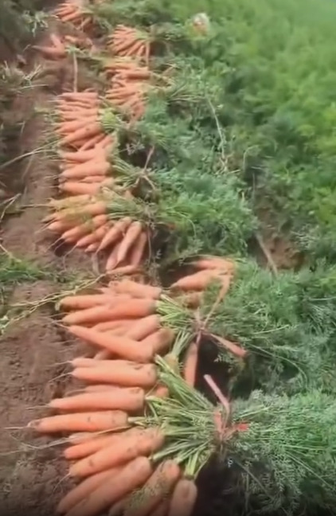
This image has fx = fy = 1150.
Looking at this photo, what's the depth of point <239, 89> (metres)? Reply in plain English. Estimated at 3.12 metres.
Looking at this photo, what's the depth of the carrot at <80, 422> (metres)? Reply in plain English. Estimated at 2.27 metres.
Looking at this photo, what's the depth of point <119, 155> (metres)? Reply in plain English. Estimated at 2.91 metres.
